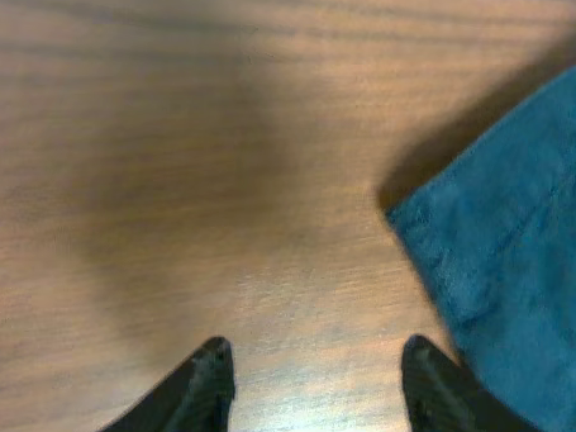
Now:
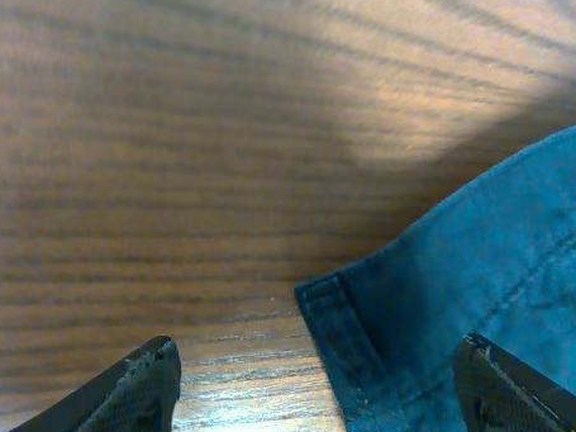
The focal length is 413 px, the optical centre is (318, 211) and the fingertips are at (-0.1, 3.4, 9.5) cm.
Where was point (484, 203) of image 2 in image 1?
[516, 132]
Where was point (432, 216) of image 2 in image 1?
[476, 150]
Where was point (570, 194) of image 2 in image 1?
out of view
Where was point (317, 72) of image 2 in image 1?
[374, 59]
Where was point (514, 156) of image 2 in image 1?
[536, 93]
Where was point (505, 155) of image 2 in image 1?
[533, 94]
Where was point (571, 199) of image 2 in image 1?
out of view
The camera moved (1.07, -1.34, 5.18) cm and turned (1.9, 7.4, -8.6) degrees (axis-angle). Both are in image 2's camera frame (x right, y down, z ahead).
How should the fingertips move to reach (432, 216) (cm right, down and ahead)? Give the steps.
Match in image 1: (476, 150)
Lens distortion: small
With the camera's turn undone = (476, 150) rotated by (-1.9, -7.4, 8.6) degrees = (423, 185)
Shift in y = 185 - 216 = -31 px
Pixels from centre = 185 - 211 = -26 px
Depth = (focal length · move down - pixels from centre · move ahead) / shift = (413 · (-1.34) - (-26) · 5.18) / (-31) = (-553.42 - (-134.68)) / (-31) = -418.74 / (-31) = 13.5 cm
Right of the camera = (x - centre x) · depth / focal length = (432 - 318) · 13.5 / 413 = 3.7 cm
Down from the camera = (y - centre y) · depth / focal length = (216 - 211) · 13.5 / 413 = 0.2 cm
From the fingertips = (right, down, depth) - fingertips = (3.7, 0.2, 13.5) - (-0.1, 3.4, 9.5) = (3.8, -3.2, 4.0) cm
Is that point where the fingertips would close? no
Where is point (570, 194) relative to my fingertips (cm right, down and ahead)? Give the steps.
Match in image 1: out of view, so can't triangulate
Depth by eye ≈ 16.4 cm
Right of the camera = (x - centre x) · depth / focal length = (570 - 318) · 16.4 / 413 = 10.0 cm
Down from the camera = (y - centre y) · depth / focal length = (194 - 211) · 16.4 / 413 = -0.7 cm
From the fingertips = (right, down, depth) - fingertips = (10.0, -0.7, 16.4) - (-0.1, 3.4, 9.5) = (10.1, -4.1, 6.9) cm
Is that point where the fingertips would close? no
